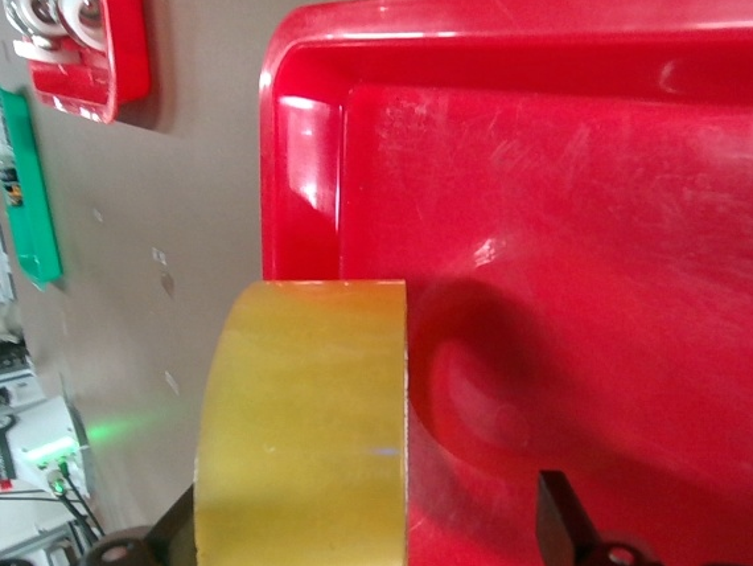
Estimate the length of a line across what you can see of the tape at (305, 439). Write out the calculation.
True size ≈ 4.8 cm
Edges: (198, 446), (406, 446)
Size in the image = 406 - 198 = 208 px
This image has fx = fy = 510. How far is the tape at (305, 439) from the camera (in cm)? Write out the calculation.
Depth = focal length · true size / size in the image = 510 · 4.8 / 208 = 11.8 cm
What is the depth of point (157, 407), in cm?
55.9
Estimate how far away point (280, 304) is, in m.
0.14
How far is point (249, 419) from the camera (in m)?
0.12
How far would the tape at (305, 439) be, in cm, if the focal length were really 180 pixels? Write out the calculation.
Depth = focal length · true size / size in the image = 180 · 4.8 / 208 = 4.2 cm
